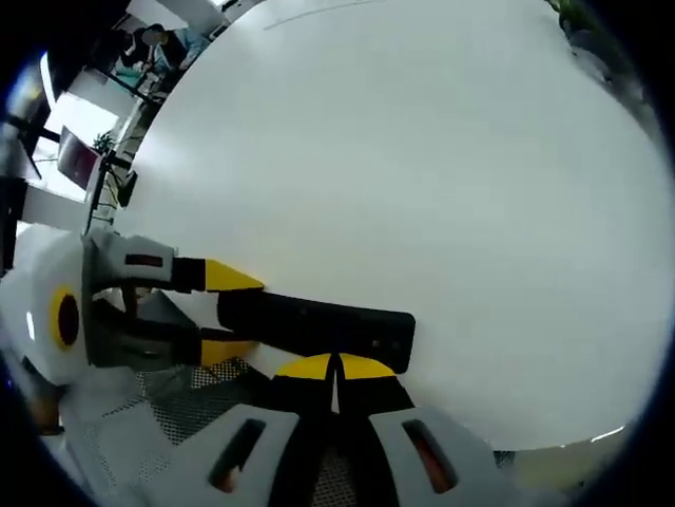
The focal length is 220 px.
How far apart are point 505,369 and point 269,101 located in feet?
1.08

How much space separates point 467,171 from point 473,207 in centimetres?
2.6

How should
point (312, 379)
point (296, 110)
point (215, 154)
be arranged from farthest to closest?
1. point (215, 154)
2. point (296, 110)
3. point (312, 379)

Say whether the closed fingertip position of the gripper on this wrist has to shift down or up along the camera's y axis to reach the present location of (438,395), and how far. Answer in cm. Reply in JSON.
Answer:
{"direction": "down", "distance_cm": 3.4}

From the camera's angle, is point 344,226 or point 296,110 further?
point 296,110

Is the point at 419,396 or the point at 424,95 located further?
the point at 424,95

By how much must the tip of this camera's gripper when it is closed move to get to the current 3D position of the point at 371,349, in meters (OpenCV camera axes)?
(0.009, 0.000, -0.007)

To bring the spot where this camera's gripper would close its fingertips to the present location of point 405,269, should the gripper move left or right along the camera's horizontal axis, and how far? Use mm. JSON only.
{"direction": "right", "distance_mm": 31}

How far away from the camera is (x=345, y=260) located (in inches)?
5.79

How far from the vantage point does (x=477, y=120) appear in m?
0.12

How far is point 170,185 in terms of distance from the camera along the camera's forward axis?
269 mm

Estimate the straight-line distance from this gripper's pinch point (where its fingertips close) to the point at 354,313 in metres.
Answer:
0.02

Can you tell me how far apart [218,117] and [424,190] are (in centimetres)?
29.9

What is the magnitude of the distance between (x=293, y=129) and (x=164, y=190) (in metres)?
0.26

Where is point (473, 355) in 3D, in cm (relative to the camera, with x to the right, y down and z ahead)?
(8.4, 6.2, 10.8)

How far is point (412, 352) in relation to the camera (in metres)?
0.12

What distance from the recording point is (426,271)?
0.13 meters

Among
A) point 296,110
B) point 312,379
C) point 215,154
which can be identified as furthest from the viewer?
point 215,154

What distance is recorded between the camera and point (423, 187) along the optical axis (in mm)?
134

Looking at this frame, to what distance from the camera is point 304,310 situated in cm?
14.0

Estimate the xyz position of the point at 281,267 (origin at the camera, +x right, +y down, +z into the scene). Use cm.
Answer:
(-4.1, 1.0, 16.5)

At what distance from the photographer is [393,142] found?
0.479 ft

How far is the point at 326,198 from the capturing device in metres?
0.16

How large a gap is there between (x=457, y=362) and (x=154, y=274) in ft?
0.64

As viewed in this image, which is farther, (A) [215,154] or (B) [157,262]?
(A) [215,154]

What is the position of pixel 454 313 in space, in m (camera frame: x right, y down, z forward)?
(0.070, 0.035, 0.117)

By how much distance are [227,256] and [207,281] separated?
0.06 meters
